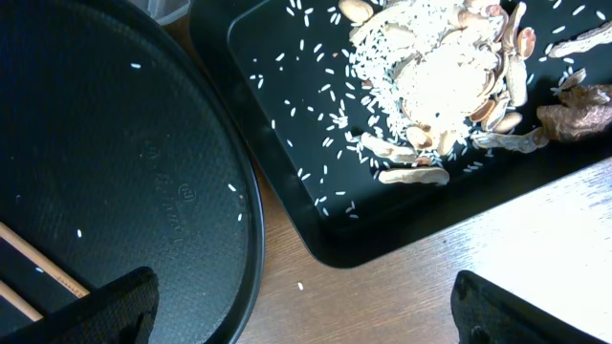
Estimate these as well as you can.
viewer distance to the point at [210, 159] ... 9.0 in
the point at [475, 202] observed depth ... 7.6 in
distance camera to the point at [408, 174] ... 8.5 in
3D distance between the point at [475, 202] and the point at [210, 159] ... 7.2 in
